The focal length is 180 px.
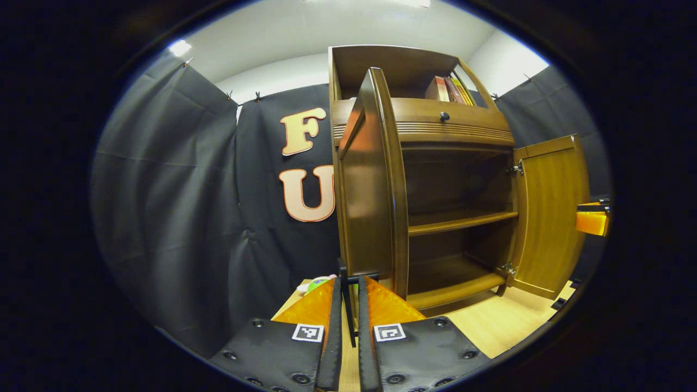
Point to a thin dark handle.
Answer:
(345, 294)

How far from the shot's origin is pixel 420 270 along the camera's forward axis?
0.65 m

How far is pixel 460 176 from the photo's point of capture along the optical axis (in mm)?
659

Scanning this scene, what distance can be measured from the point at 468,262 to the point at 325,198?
30.75 inches

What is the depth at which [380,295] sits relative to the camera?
3.88 inches

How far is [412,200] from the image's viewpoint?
69.3 centimetres

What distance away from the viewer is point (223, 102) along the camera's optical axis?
27.86 inches

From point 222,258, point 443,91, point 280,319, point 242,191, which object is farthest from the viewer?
point 242,191

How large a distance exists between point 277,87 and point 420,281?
1.66 meters

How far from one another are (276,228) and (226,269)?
0.40 m

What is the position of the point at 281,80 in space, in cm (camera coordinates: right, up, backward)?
(-56.1, 114.3, -107.5)

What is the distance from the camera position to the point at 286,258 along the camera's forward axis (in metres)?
0.95

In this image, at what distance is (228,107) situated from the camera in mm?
759

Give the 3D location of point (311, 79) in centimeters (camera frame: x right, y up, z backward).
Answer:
(-27.7, 102.9, -100.6)

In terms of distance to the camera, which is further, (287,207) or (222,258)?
(287,207)

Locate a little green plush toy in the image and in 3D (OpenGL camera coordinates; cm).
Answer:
(313,283), at (-13.8, -38.7, -61.7)

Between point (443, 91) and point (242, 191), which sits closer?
point (443, 91)

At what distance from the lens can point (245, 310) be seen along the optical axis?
0.57m

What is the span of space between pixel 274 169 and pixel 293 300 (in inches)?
29.98
